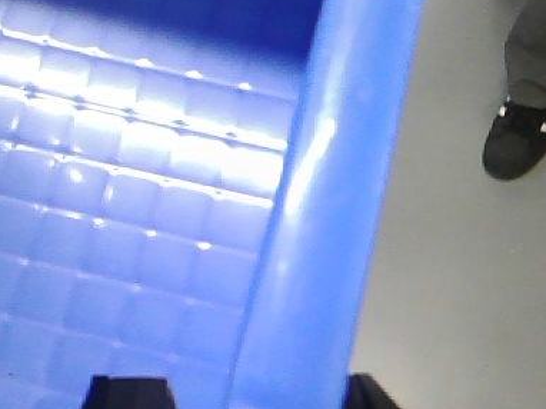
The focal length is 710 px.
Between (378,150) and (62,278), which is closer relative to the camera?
(378,150)

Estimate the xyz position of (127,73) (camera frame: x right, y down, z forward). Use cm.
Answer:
(-5.7, -5.1, 27.6)

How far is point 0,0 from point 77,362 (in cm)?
14.9

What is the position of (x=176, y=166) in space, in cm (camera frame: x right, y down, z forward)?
(-3.7, -1.5, 26.8)

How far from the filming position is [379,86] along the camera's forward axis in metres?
0.165

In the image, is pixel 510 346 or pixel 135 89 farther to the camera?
pixel 510 346

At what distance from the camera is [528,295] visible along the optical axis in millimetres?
1171

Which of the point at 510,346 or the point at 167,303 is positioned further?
the point at 510,346

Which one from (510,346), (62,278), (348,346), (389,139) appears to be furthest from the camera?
(510,346)

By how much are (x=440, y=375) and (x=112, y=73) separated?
3.164ft

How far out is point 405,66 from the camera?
0.172m

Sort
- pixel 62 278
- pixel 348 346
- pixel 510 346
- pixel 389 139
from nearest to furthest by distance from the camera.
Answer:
1. pixel 348 346
2. pixel 389 139
3. pixel 62 278
4. pixel 510 346

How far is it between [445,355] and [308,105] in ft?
3.410

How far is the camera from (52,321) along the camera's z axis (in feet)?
0.809

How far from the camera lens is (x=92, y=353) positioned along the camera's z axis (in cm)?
24.4

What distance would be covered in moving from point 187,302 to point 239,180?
0.165ft

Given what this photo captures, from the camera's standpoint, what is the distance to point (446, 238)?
1222 mm

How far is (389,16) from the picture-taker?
0.172 m

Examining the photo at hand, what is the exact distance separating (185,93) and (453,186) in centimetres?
105.8

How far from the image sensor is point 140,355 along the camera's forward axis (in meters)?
0.245

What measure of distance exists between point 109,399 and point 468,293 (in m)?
1.123

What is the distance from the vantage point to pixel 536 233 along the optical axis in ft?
4.022

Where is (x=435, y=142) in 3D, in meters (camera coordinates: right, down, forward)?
(0.293, -0.112, 1.312)
